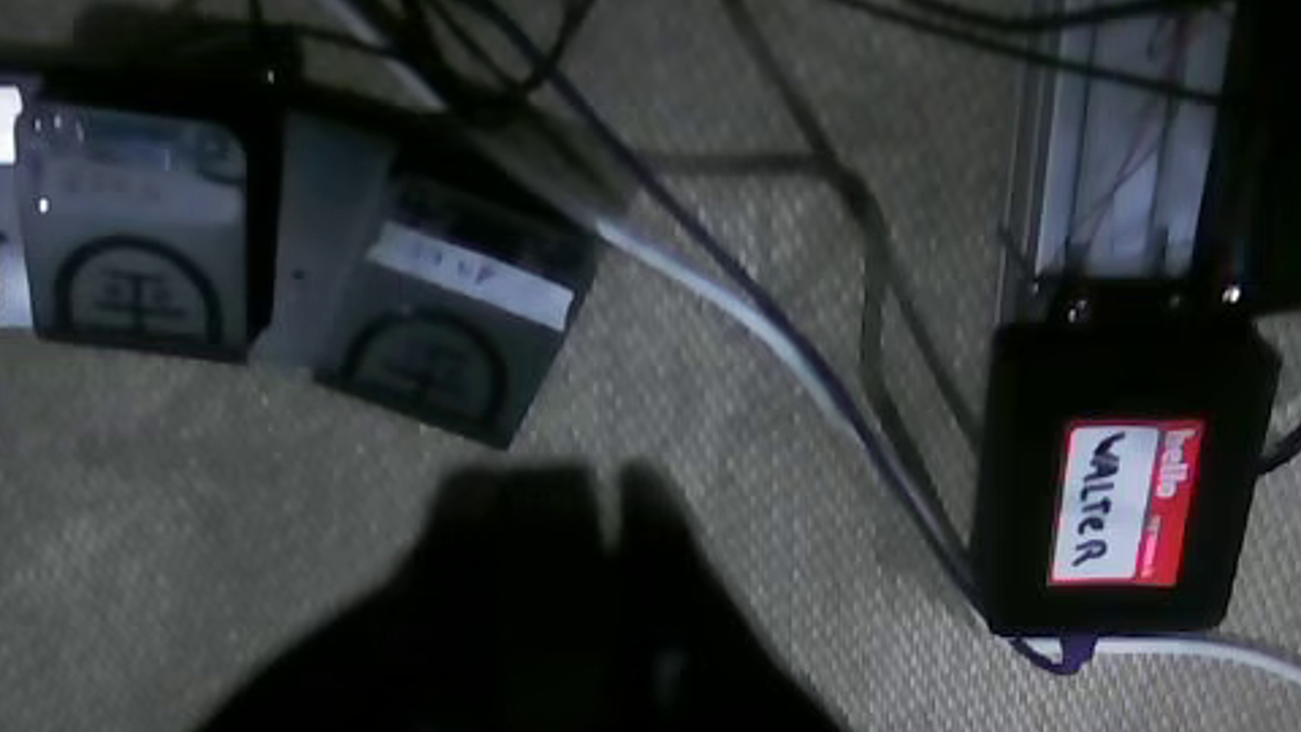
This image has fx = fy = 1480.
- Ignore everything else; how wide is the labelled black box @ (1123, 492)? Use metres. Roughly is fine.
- around 0.11 m
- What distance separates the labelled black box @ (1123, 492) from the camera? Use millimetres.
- around 587 mm
